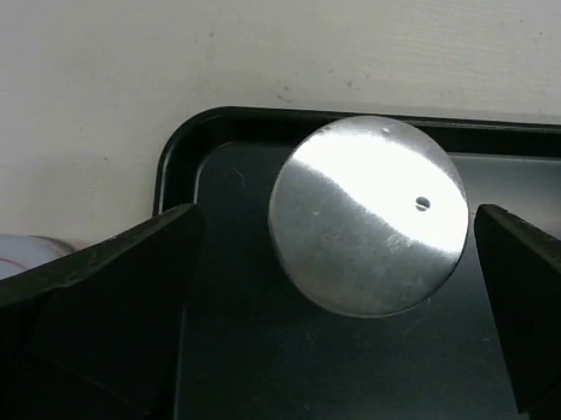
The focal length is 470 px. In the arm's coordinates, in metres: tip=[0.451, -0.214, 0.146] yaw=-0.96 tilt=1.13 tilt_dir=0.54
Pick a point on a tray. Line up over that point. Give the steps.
Tray: at (276, 371)
Going straight down, the gripper lands at: (336, 216)
Error right in the image ≈ -0.019 m
Error up in the image ≈ -0.069 m
Image right, in the arm's axes = (cos(yaw), sin(yaw)) = (cos(-0.96), sin(-0.96)) = (0.574, -0.819)
Image up, in the arm's axes = (-sin(yaw), cos(yaw)) = (0.819, 0.574)
Move = error right × image right + error up × image up = -0.019 × (0.574, -0.819) + (-0.069) × (0.819, 0.574) = (-0.067, -0.024) m
Goal = tip + move = (0.451, -0.214) + (-0.067, -0.024) = (0.384, -0.238) m
Length of the move = √((-0.067)² + (-0.024)²) = 0.071 m
Lined up before moving (within 0.02 m)? 0.071 ≥ 0.02, so no
